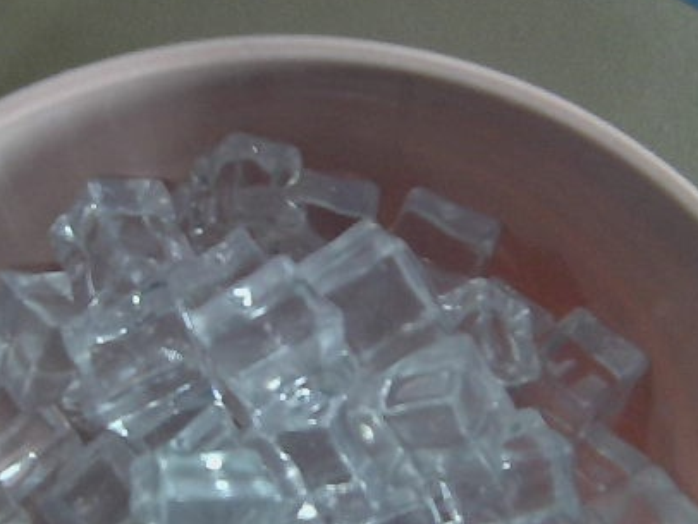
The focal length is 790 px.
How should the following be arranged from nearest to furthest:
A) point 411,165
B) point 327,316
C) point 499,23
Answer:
point 327,316, point 411,165, point 499,23

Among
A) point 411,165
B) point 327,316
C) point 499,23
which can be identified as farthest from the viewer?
point 499,23

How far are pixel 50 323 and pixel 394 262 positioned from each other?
0.235 feet

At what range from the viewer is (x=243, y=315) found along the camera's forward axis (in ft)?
0.484

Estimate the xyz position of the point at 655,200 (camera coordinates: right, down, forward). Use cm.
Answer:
(4.9, -1.0, 13.1)

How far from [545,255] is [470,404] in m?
0.041

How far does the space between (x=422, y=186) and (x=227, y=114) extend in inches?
2.02

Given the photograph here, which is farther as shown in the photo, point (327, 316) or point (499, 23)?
point (499, 23)

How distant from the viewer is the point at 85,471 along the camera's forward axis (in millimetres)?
166

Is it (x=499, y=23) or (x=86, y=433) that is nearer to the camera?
(x=86, y=433)

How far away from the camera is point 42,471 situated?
168 mm

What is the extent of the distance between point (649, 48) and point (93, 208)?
156 millimetres

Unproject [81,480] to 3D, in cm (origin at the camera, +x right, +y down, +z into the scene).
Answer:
(-5.8, 4.7, 16.6)

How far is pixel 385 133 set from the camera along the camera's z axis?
153mm

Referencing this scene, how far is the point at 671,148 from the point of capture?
9.01 inches

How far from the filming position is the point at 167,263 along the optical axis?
16.1cm

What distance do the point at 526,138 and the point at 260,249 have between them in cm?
5.7

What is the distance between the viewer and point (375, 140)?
159 millimetres

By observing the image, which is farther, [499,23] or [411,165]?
[499,23]

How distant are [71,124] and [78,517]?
89 millimetres

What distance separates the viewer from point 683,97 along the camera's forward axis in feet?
0.747

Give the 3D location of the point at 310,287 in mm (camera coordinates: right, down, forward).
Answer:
(-7, 5, 150)

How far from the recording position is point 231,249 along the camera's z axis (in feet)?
0.526
